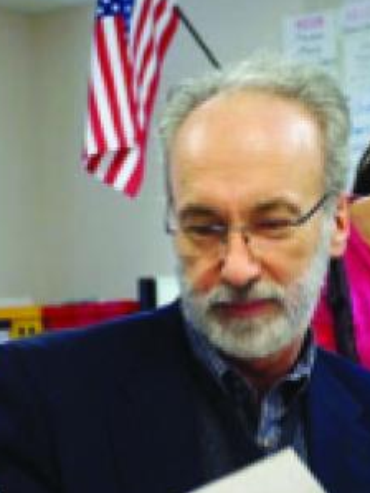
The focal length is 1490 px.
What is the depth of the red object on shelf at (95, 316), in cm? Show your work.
Endpoints: (41, 318), (139, 308)
Physical span ≈ 35.9 cm
Span in pixels = sqrt((139 - 41)^2 + (318 - 308)^2) = 99 px
Distance from the camera = focal length * physical span / span in pixels = 1490 * 35.9 / 99 = 540.3 cm
